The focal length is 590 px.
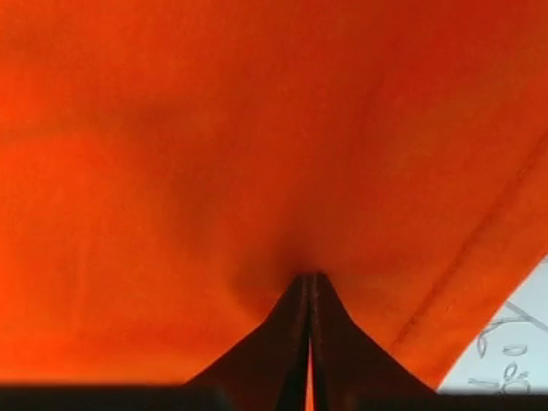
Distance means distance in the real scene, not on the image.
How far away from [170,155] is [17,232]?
0.045 metres

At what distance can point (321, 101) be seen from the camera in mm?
119

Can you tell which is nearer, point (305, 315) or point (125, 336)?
point (305, 315)

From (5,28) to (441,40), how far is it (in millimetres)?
84

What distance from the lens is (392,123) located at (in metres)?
0.121

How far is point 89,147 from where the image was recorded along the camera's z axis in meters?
0.129

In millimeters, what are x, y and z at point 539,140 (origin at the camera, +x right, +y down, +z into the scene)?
(57, -14, 121)

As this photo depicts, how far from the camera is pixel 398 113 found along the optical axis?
4.70 inches

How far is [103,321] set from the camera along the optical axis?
158 mm

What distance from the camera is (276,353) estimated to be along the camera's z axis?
0.303 ft

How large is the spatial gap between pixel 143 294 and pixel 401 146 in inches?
2.99

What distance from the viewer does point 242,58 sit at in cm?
11.5

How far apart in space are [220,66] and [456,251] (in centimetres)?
7.1

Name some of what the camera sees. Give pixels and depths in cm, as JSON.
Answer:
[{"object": "orange cloth", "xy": [210, 70], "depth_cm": 11.7}]

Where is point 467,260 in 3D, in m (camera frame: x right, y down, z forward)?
(0.047, 0.013, 0.140)

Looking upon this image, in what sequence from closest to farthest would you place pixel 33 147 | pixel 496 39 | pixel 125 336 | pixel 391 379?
pixel 391 379
pixel 496 39
pixel 33 147
pixel 125 336

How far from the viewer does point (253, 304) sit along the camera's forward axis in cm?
15.2
